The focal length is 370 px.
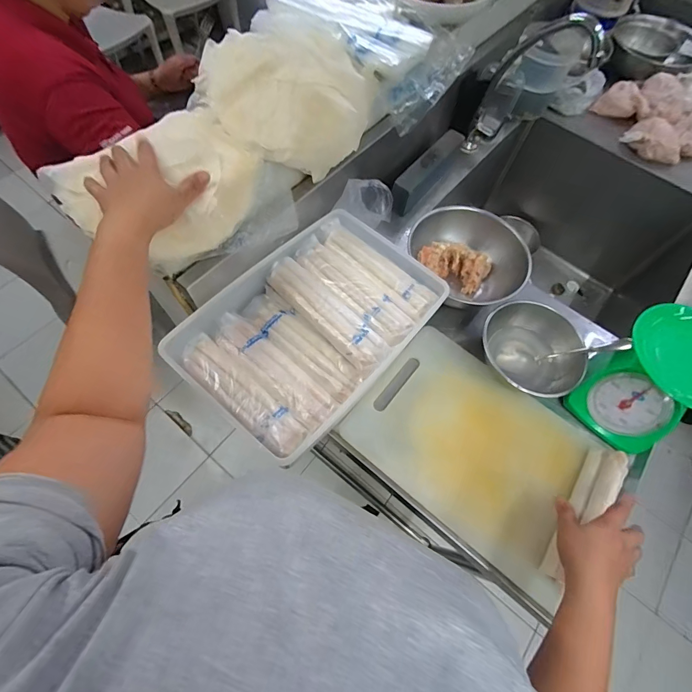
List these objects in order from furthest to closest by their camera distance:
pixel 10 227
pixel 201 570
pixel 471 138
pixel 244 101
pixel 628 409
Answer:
pixel 10 227 > pixel 471 138 > pixel 628 409 > pixel 244 101 > pixel 201 570

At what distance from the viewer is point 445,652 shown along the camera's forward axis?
218mm

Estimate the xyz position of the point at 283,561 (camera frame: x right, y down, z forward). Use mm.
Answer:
(-39, 133, 227)

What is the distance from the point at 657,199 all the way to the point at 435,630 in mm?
1212

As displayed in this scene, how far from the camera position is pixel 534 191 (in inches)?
47.34

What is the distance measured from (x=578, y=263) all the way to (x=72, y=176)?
4.497 ft

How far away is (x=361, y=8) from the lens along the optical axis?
0.62 meters

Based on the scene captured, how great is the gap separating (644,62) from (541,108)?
339mm

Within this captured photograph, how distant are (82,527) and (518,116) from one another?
1193 millimetres

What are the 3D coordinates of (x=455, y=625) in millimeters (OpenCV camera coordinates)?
(69, 177, 232)

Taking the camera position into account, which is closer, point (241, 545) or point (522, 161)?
point (241, 545)

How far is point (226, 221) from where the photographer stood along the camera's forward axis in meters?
0.49

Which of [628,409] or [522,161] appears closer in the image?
[628,409]

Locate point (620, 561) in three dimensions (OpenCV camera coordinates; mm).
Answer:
(317, 249, 424)

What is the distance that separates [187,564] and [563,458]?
57.8 centimetres

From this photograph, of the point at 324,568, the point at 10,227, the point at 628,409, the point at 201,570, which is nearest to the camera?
the point at 201,570

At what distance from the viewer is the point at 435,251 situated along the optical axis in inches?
27.72

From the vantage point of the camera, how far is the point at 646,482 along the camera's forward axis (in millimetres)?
1549

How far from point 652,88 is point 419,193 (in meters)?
0.75

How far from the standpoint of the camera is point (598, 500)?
52.7 cm

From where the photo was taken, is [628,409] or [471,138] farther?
[471,138]

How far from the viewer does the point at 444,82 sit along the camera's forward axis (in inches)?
23.66

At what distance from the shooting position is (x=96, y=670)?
0.498ft
